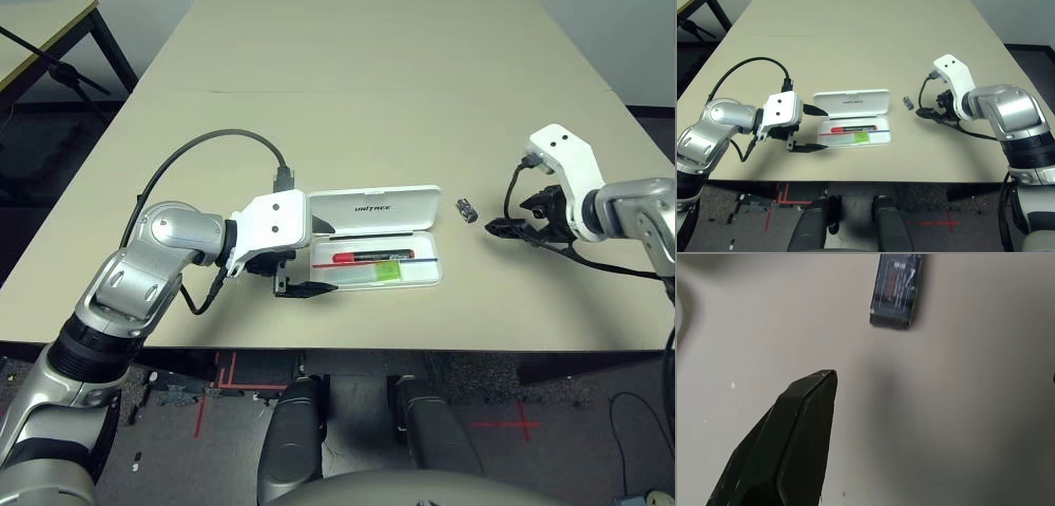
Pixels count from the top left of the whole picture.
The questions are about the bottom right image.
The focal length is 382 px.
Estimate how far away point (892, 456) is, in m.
0.154
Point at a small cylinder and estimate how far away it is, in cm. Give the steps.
Location: (897, 285)
Endpoints: (877, 269), (921, 277)
Span in the image = √((921 - 877)² + (277 - 269)²) = 45 px
Physical span ≈ 1.7 cm
Depth = focal length · physical span / span in the image = 382 · 1.7 / 45 = 14.4 cm
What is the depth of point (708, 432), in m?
0.153
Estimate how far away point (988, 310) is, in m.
0.156
